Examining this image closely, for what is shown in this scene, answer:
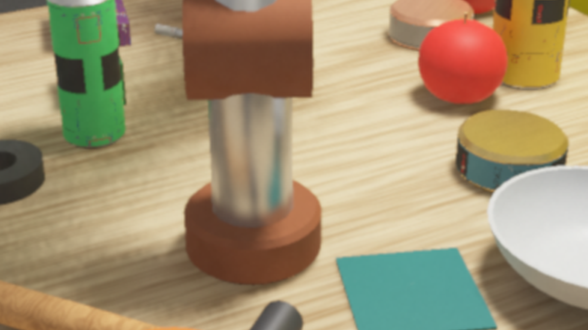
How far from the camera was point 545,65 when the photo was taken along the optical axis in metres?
0.911

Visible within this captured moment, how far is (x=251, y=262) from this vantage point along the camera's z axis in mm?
659

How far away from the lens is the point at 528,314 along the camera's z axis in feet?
2.126

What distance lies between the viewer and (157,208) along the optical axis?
0.754 meters

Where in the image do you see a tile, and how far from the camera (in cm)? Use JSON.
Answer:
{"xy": [413, 294], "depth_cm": 66.0}

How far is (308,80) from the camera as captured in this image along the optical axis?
610 millimetres

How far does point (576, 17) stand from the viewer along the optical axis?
1.082 m
